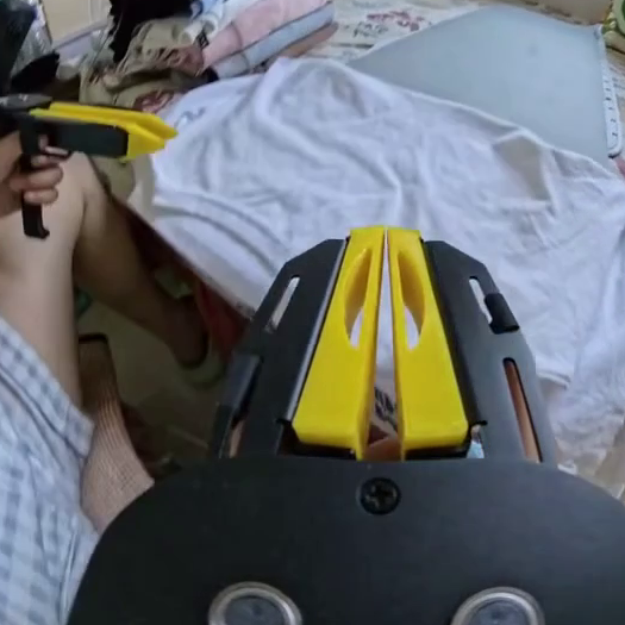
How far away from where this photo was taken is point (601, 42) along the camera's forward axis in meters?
0.947

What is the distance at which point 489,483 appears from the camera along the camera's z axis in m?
0.048

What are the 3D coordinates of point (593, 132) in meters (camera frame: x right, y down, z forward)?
(0.669, -0.414, 0.522)

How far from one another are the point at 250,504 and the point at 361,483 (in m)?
0.019

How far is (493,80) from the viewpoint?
66.0 cm

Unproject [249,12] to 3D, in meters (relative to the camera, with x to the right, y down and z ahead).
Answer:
(-0.222, -0.791, 0.670)

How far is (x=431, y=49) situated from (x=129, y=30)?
91.3 cm

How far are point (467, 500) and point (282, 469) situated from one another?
3.2cm

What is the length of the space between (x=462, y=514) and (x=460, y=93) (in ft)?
2.821

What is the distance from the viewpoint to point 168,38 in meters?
0.597

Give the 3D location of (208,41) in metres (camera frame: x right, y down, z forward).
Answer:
(-0.305, -0.659, 0.654)

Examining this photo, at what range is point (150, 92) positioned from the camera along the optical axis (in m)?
0.753

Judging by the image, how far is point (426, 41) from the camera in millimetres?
828

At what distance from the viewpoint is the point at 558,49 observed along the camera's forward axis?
2.716 ft

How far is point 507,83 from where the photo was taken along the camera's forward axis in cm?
64.9

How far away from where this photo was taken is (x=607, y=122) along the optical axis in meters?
0.545
